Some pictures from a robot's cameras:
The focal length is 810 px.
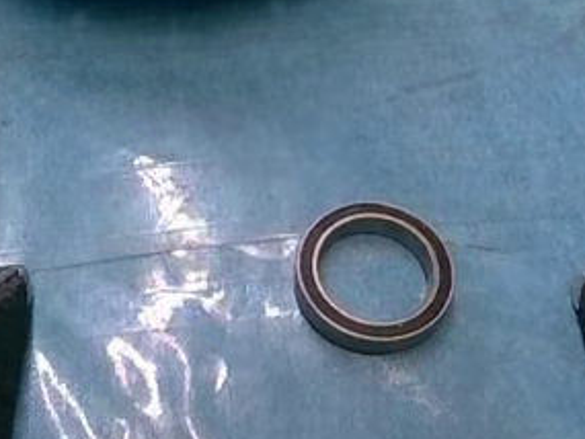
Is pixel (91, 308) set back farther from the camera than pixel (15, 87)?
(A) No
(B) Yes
A
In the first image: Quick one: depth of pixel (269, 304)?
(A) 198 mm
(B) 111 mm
B
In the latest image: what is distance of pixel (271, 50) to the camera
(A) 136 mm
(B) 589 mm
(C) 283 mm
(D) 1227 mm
A
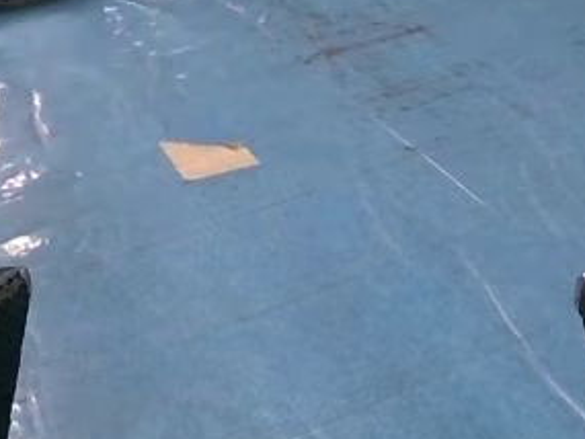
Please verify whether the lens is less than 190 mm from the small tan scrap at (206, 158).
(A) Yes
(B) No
B
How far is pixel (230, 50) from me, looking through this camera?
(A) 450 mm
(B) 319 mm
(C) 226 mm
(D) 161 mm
B
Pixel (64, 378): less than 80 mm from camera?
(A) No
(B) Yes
A
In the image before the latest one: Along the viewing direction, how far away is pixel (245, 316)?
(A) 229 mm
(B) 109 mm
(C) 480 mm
B
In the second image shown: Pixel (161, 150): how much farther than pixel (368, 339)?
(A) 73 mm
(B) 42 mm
A
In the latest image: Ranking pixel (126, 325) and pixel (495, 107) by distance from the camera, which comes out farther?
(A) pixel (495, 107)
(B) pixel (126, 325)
A
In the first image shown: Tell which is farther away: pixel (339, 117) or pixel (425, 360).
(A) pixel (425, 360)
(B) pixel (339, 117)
B
